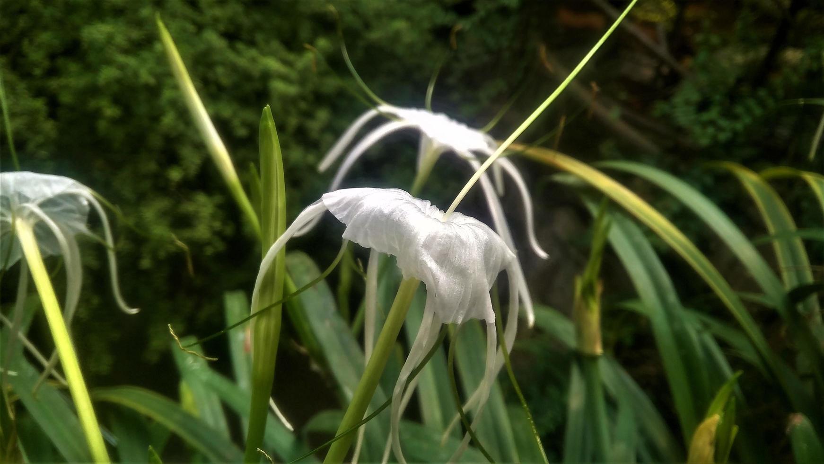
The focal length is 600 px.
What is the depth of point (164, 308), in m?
0.31
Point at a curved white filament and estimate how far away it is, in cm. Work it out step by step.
Position in the image: (71, 279)
Edges: (38, 388), (56, 223)
Span in pixels = sqrt((56 - 38)**2 + (388 - 223)**2) = 166 px
Real span ~ 6.1 cm
Depth = focal length * real span / span in pixels = 600 * 6.1 / 166 = 22.0 cm
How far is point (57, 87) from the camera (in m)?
0.27
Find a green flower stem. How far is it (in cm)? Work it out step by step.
Position in the image: (207, 129)
Edges: (156, 19), (258, 235)
Span in pixels = sqrt((258 - 156)**2 + (235 - 19)**2) = 239 px
Real span ~ 9.2 cm
Depth = focal length * real span / span in pixels = 600 * 9.2 / 239 = 23.1 cm
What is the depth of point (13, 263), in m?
0.22
